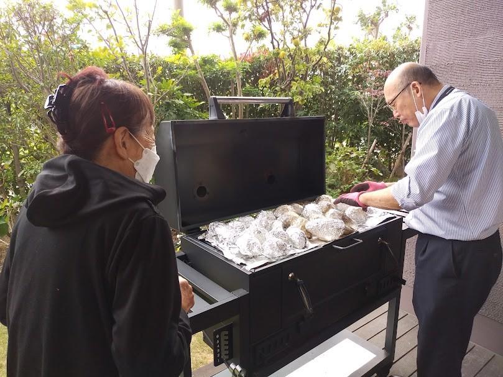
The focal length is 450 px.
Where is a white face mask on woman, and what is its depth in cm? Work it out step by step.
Pixel: (145, 163)
Endpoints: (133, 135), (145, 182)
Size in the image = √((145 - 133)² + (182 - 135)²) = 49 px
Physical size ≈ 13.8 cm
Distance from the camera = focal length × physical size / size in the image = 450 × 13.8 / 49 = 126.7 cm
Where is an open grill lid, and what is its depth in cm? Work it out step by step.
Pixel: (237, 166)
Endpoints: (155, 181), (324, 151)
Size in the image = √((324 - 155)² + (181 - 151)²) = 172 px
Physical size ≈ 72.4 cm
Distance from the camera = focal length × physical size / size in the image = 450 × 72.4 / 172 = 189.4 cm
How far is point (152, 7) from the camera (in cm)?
273.9
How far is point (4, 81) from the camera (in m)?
2.706
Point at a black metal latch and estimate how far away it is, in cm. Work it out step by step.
Pixel: (303, 295)
Endpoints: (292, 272), (311, 316)
Size in the image = √((311 - 292)² + (316 - 272)²) = 48 px
Physical size ≈ 15.4 cm
Distance from the camera = focal length × physical size / size in the image = 450 × 15.4 / 48 = 144.4 cm
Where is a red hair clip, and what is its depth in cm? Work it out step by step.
Pixel: (104, 117)
Endpoints: (102, 102), (112, 133)
Size in the image = √((112 - 102)² + (133 - 102)²) = 33 px
Physical size ≈ 8.0 cm
Distance from the camera = focal length × physical size / size in the image = 450 × 8.0 / 33 = 109.1 cm
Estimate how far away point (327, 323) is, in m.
1.703
